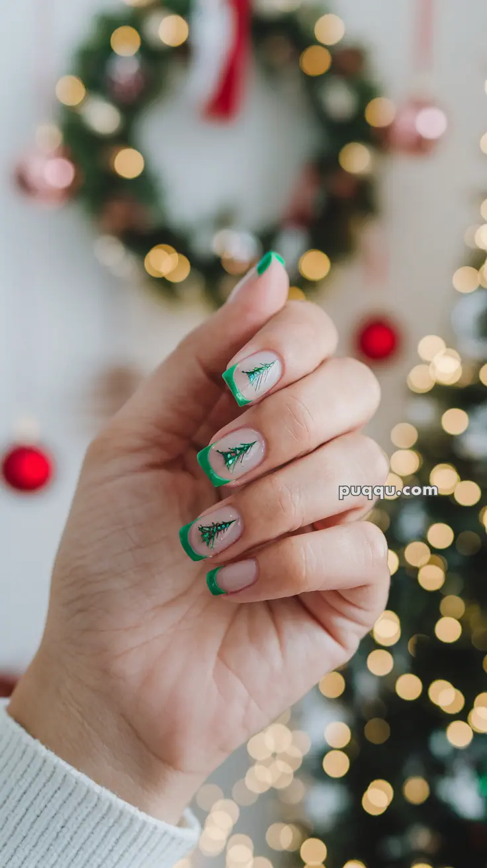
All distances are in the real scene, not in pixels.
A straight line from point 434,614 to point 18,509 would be 51.5 cm long.
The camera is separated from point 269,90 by 96.5 cm.
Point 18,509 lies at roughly 102.0 cm from the camera.
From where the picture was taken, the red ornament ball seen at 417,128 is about 85.1 cm away.
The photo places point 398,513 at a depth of 70.7 cm.
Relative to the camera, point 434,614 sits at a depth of 69.9 cm.
